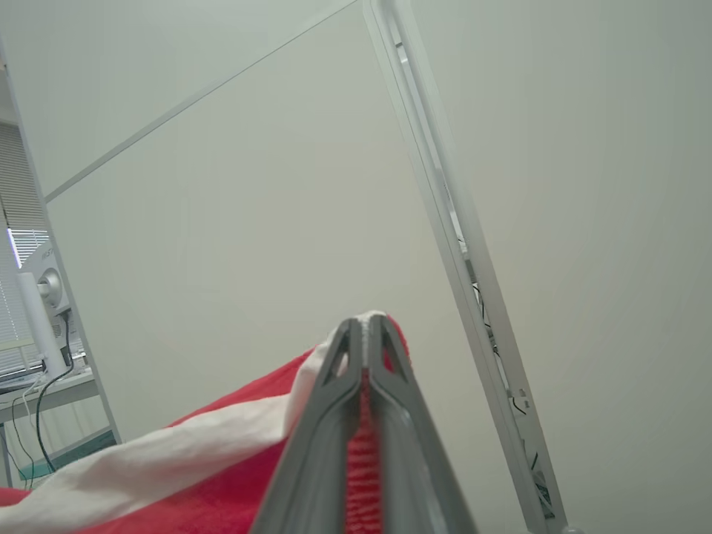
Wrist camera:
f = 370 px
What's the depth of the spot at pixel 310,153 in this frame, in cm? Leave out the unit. 65.9
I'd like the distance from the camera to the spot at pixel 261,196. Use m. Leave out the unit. 0.708
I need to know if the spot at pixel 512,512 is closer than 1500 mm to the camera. Yes.
